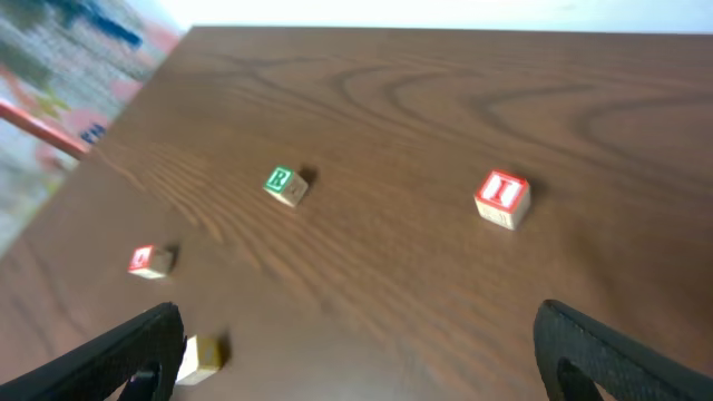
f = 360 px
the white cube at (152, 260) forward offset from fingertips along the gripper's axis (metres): 0.28
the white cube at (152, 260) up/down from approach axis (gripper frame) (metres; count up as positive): -0.17
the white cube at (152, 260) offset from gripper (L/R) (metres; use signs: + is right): -0.24
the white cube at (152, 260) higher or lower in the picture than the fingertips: higher
